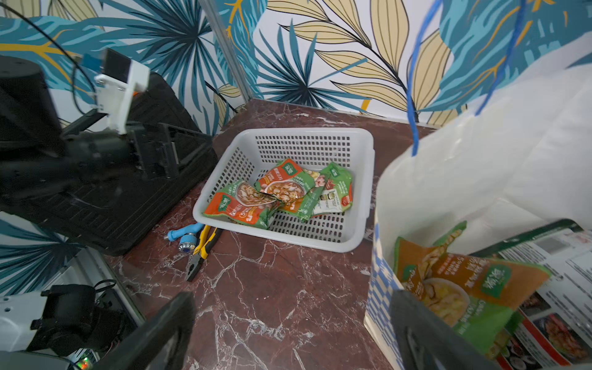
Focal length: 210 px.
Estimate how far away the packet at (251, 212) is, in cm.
47.2
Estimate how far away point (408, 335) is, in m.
0.082
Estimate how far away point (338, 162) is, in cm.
50.3
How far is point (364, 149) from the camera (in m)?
0.448
